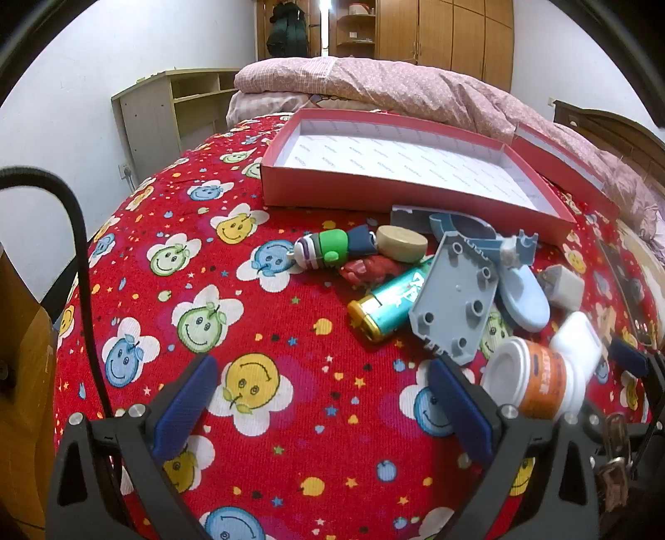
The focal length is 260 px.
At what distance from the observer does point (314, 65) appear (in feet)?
1.881

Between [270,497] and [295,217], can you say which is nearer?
[270,497]

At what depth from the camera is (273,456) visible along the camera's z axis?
85mm

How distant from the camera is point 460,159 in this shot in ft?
0.834

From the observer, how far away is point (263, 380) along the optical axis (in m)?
0.105

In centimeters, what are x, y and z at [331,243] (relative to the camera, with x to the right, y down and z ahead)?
(0.5, -2.1, 13.2)

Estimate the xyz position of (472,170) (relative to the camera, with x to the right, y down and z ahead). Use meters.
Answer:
(0.173, -0.131, 0.235)

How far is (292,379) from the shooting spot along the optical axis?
10.6cm

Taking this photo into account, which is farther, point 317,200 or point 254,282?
point 317,200

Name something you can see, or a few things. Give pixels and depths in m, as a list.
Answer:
- teal lighter [389,305]: 0.117 m
- wooden shelf [166,112]: 0.842 m
- grey plastic plate [454,299]: 0.119 m
- round wooden disc [401,242]: 0.132 m
- pink quilt [395,89]: 0.557 m
- empty red box [373,176]: 0.145 m

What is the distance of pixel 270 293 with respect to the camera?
13.4 centimetres

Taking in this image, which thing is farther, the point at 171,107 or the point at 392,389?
the point at 171,107

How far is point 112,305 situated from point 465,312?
0.206m

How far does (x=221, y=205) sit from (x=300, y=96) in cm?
65.4

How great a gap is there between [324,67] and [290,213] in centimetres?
73.0

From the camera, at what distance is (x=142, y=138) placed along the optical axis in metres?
0.922

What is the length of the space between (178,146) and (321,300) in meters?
1.303

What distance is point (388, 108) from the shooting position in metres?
0.592
